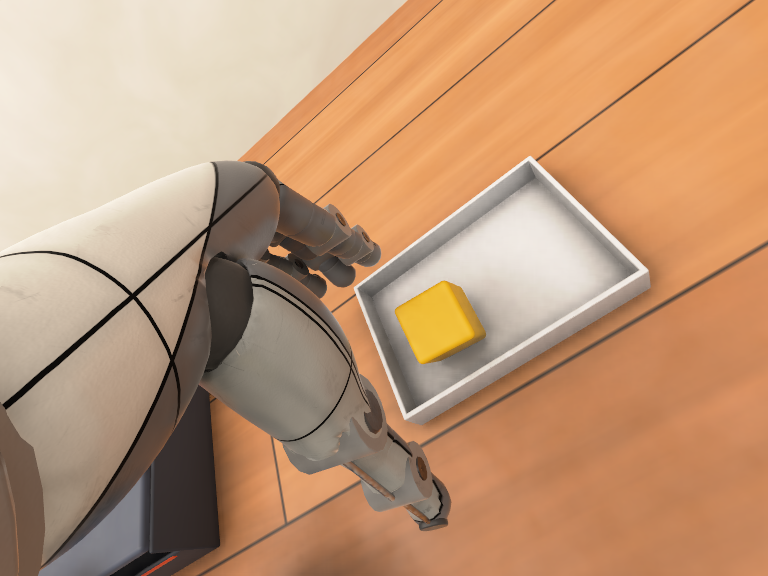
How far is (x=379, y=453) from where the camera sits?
12.1 cm

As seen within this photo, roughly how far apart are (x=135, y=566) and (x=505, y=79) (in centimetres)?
46.4

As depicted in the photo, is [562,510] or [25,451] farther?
[562,510]

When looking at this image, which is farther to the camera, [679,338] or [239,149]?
[239,149]

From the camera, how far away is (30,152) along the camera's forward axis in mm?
1464

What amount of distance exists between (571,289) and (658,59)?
157 millimetres

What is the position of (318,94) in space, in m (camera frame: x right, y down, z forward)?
(-0.073, -0.217, 0.461)

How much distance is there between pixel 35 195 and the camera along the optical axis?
5.167 ft

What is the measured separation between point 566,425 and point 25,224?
2.120 m

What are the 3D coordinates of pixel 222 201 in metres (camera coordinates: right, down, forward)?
(-0.038, -0.020, 0.097)

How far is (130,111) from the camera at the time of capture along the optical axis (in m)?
1.473

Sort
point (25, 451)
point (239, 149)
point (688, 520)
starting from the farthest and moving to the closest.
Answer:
point (239, 149) > point (688, 520) > point (25, 451)

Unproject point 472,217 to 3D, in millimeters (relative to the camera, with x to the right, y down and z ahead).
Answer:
(57, -46, 267)

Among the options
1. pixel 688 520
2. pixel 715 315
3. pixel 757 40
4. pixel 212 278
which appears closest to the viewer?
pixel 212 278

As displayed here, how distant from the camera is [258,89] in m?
1.559

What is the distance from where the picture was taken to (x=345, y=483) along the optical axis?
9.80 inches

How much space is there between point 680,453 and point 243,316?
0.609ft

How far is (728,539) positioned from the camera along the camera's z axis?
15.3 centimetres

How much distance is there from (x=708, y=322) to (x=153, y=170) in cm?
188.1

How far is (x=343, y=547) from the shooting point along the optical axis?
0.233 metres

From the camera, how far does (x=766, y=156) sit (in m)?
0.197

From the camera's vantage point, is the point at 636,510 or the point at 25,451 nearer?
the point at 25,451

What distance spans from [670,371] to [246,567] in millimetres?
270
